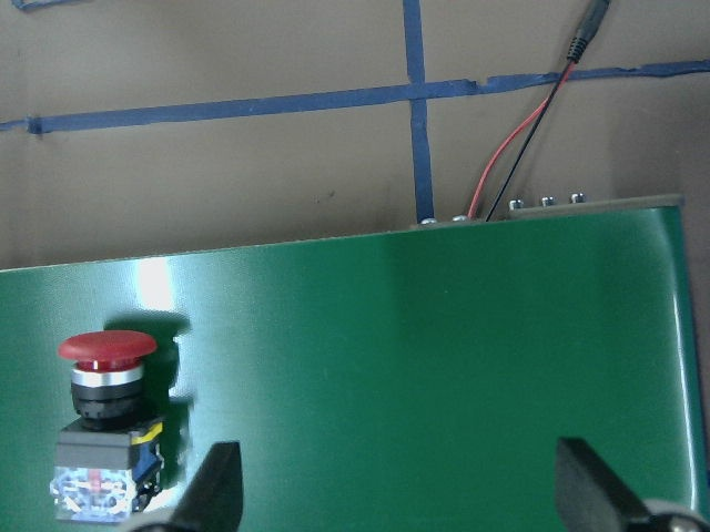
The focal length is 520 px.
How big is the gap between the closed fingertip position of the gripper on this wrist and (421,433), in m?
0.080

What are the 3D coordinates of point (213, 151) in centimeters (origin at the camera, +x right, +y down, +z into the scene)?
(-8.8, -7.0, 31.5)

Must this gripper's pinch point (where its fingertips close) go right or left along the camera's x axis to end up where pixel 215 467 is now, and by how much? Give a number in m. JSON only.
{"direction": "left", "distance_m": 0.047}

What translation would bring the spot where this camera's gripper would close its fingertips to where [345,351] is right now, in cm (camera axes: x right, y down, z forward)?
(-1.7, -1.8, 7.9)

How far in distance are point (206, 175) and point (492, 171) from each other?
0.172m

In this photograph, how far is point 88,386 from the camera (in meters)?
0.227

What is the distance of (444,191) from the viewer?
307mm

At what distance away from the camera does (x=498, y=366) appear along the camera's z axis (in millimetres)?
235

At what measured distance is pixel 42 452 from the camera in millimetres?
246

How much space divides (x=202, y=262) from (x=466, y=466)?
15.4 cm

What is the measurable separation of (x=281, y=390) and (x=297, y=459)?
0.107ft

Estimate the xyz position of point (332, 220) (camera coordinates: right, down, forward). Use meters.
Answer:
(-0.015, -0.028, 0.310)

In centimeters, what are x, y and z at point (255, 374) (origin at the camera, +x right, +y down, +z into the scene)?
(-4.7, 5.1, 24.1)

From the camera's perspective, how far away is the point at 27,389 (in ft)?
0.811

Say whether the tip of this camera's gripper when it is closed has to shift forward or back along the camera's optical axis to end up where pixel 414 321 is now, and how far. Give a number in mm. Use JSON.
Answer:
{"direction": "forward", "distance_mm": 77}

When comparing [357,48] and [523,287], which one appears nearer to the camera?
[523,287]

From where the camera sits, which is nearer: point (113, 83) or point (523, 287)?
point (523, 287)

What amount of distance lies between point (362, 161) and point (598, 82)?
0.146 m

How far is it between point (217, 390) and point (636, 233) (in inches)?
8.05

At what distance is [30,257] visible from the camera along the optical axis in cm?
31.9

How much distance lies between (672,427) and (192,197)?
0.920ft

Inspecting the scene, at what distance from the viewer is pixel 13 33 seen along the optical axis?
0.322 meters

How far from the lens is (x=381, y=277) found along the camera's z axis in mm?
238

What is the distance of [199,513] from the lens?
110mm

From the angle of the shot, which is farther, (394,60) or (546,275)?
(394,60)
